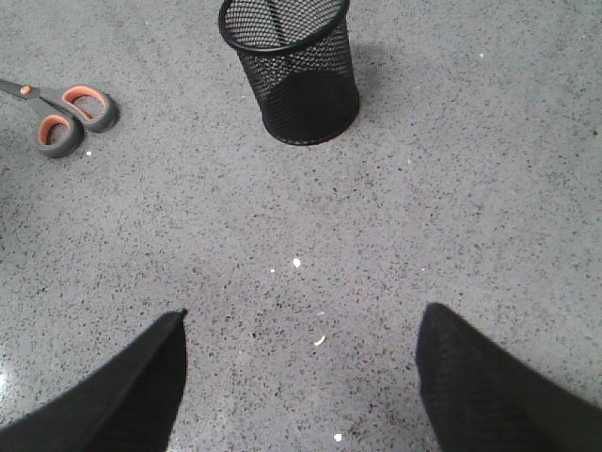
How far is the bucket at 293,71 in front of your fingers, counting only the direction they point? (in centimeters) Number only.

21.5

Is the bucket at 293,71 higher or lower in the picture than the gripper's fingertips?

higher

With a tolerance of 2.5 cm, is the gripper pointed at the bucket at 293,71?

no

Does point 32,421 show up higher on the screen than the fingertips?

no

